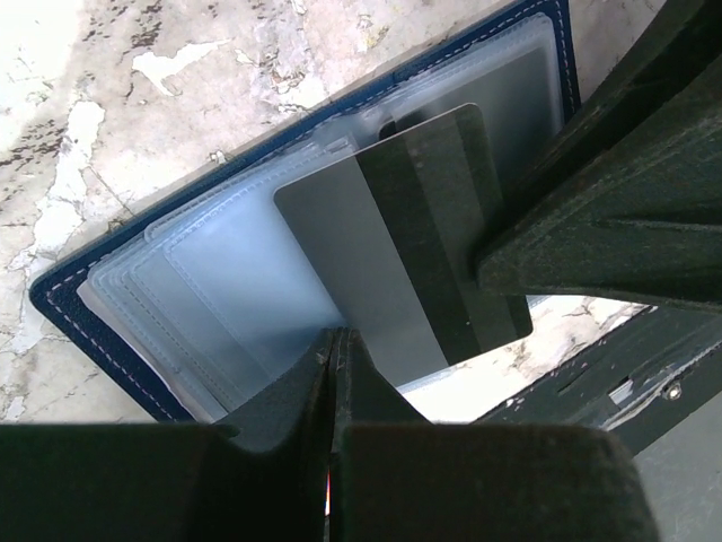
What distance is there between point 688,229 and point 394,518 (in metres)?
0.109

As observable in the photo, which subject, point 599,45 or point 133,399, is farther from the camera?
point 599,45

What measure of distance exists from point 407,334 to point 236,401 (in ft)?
0.182

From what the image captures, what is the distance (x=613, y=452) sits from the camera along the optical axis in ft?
0.108

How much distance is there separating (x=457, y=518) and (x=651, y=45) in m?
0.124

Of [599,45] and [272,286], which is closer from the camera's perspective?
[272,286]

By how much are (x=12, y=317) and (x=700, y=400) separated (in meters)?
0.372

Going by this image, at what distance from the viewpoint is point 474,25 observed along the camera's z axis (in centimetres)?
12.9

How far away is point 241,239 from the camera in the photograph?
0.125 m

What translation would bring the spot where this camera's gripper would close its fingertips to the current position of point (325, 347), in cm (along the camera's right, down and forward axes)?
(-0.1, -0.1, -2.6)

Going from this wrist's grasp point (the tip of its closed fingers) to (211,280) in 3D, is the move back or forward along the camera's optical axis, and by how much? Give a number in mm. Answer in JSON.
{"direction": "back", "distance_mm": 23}

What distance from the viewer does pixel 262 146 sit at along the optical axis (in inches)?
4.82

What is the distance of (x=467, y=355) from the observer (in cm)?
16.3

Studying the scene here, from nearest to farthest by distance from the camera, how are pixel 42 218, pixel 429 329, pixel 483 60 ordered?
pixel 42 218 → pixel 483 60 → pixel 429 329

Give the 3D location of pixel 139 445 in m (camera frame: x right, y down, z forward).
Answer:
(-0.015, 0.012, 0.032)

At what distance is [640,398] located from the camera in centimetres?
27.8

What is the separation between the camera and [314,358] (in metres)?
0.112

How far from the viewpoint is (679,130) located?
96mm

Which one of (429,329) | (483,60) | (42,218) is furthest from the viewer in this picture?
(429,329)

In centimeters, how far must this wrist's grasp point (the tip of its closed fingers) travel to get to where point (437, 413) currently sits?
7.8

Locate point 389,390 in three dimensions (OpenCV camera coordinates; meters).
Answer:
(0.006, 0.023, 0.094)

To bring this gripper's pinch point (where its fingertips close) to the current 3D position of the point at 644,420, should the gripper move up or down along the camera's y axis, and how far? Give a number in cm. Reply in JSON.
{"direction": "down", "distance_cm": 7.0}

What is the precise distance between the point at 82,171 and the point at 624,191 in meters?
0.121

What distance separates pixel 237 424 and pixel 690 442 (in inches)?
15.11

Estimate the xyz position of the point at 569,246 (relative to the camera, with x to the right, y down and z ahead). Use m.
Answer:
(0.052, -0.006, 0.123)

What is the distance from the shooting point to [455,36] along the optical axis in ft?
0.429

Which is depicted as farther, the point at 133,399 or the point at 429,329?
the point at 429,329
